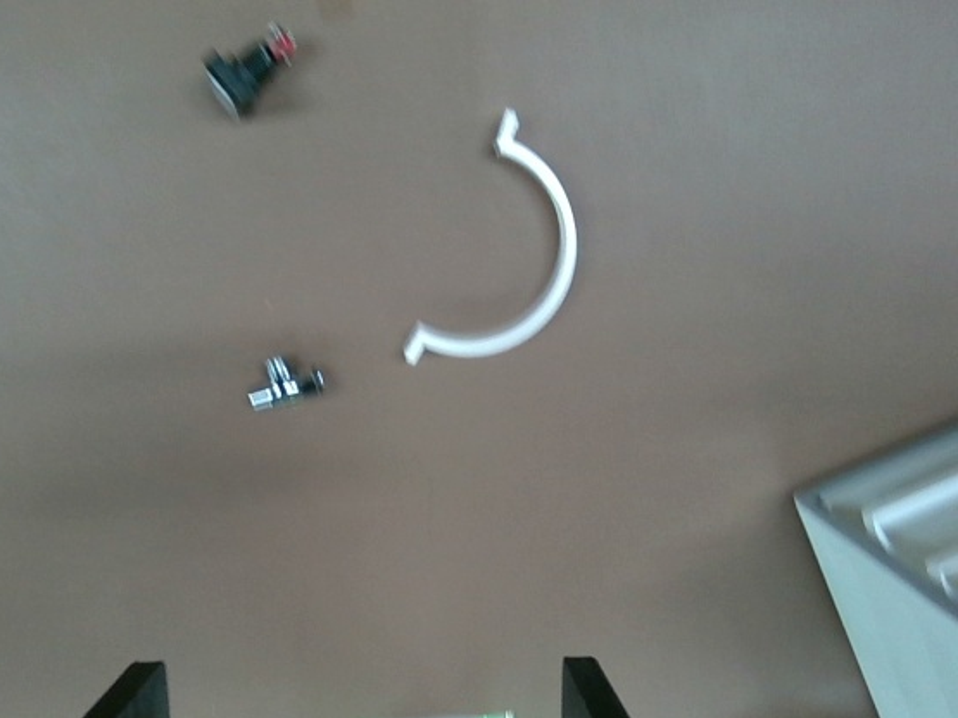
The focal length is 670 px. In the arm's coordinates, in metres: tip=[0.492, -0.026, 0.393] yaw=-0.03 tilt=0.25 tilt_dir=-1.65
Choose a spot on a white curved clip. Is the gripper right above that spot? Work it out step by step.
White curved clip: at (427, 337)
Going straight down, the gripper lands at: (403, 335)
Gap right in the picture ≈ 0.018 m
Gap up in the picture ≈ 0.001 m
Picture right, in the arm's axes = (cos(yaw), sin(yaw)) = (cos(-0.03), sin(-0.03)) = (1.000, -0.030)
Picture up, in the arm's axes = (-sin(yaw), cos(yaw)) = (0.030, 1.000)
Move = gap right × picture right + gap up × picture up = 0.018 × (1.000, -0.030) + 0.001 × (0.030, 1.000) = (0.018, 0.000) m
Target = tip + move = (0.492, -0.026) + (0.018, 0.000) = (0.510, -0.026) m
Length of the move = √(0.018² + 0.000²) = 0.018 m
Lined up (within 0.02 m)? 0.018 < 0.02, so yes
